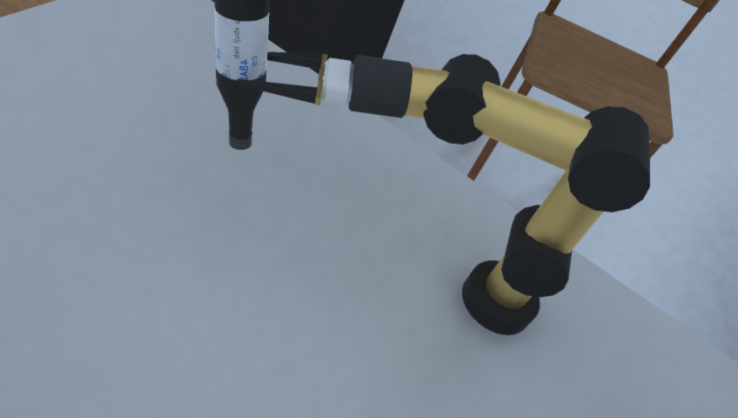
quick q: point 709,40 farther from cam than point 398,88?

Yes

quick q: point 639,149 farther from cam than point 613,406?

No

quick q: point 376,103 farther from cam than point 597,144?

Yes

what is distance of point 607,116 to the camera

66.4 centimeters

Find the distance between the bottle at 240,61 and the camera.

71.1 centimeters

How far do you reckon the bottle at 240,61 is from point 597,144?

40.0 centimeters

